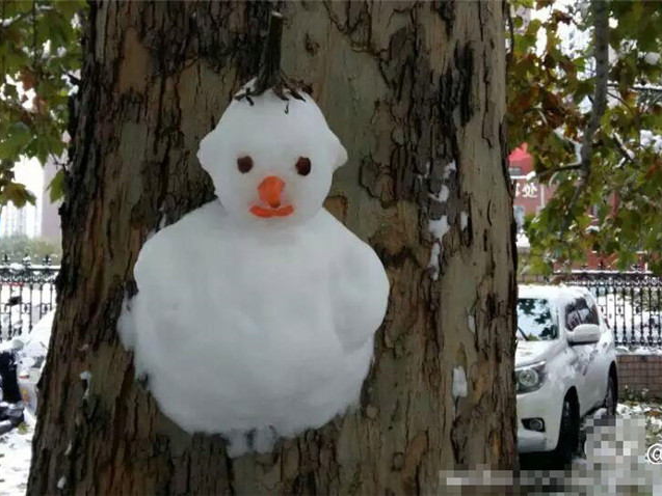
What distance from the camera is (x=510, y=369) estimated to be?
155 cm

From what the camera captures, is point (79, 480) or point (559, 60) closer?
point (79, 480)

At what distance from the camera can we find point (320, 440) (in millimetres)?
1260

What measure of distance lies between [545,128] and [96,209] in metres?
3.79

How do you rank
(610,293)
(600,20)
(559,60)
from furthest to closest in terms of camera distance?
(610,293), (559,60), (600,20)

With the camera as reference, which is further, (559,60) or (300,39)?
(559,60)

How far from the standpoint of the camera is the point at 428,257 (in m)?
1.38

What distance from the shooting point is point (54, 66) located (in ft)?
14.0

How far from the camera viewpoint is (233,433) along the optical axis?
1.23 metres

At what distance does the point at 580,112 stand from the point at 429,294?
4.44 meters

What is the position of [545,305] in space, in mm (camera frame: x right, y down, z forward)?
(1984, 535, 6898)

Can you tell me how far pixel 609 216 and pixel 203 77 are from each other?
5794 millimetres

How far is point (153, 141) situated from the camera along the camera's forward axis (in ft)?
4.47

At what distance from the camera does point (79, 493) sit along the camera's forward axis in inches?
52.9

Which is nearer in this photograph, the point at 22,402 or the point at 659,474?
the point at 659,474

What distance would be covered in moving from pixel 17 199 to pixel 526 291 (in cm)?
477

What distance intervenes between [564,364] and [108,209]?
5599 mm

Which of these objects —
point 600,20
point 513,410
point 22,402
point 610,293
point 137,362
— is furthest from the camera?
point 610,293

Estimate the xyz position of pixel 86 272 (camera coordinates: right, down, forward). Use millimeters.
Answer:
(-469, 47, 1399)

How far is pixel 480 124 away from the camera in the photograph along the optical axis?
148 cm

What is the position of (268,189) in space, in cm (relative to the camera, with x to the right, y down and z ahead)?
(-10, -9, 116)

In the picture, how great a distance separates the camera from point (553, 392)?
5953mm

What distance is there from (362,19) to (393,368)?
0.65 m
